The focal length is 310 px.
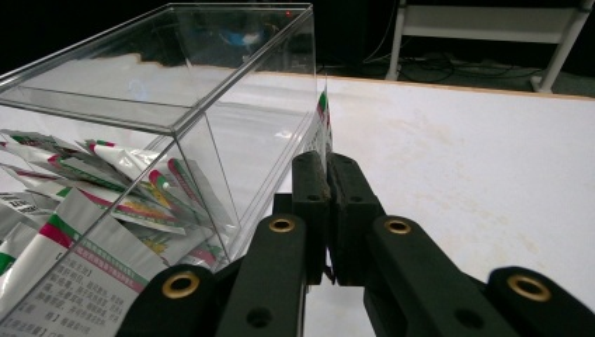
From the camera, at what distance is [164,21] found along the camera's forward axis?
29.6 centimetres

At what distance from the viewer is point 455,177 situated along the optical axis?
24.9 cm

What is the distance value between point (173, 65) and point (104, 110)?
0.634 feet

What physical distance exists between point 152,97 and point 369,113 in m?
0.23

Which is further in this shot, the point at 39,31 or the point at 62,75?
the point at 39,31

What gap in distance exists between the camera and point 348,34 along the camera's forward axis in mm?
1553

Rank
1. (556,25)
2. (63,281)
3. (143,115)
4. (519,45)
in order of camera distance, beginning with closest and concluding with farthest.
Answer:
(63,281) → (143,115) → (556,25) → (519,45)

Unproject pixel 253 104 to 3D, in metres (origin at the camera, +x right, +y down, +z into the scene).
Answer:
(-0.028, -0.041, 0.195)

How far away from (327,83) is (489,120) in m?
0.18

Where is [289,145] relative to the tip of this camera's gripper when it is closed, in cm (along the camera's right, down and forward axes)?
(-1.5, -2.7, 16.3)

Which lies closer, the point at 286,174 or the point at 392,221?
the point at 392,221

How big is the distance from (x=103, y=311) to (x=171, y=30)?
27.7cm

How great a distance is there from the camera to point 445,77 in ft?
5.73

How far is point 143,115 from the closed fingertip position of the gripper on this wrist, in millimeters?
91

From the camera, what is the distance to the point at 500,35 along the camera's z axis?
1473 mm

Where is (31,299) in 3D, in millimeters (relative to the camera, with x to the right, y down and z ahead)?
(-81, 40, 92)

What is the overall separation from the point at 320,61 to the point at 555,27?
110.4cm

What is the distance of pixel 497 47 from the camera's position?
175.2 cm

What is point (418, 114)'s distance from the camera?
31.9 centimetres

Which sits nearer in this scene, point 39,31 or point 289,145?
point 289,145

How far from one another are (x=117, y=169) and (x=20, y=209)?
0.07 metres

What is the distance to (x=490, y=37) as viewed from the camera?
1491 millimetres

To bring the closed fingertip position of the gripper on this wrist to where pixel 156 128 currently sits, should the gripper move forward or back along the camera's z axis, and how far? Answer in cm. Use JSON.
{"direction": "forward", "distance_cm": 2.0}

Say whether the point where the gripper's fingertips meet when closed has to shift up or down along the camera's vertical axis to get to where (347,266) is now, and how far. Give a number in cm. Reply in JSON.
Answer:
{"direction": "down", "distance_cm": 2.0}

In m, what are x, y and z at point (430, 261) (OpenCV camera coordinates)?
(0.026, 0.018, 0.060)

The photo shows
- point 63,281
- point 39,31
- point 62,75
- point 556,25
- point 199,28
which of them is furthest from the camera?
point 556,25

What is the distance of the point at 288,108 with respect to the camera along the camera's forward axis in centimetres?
24.9
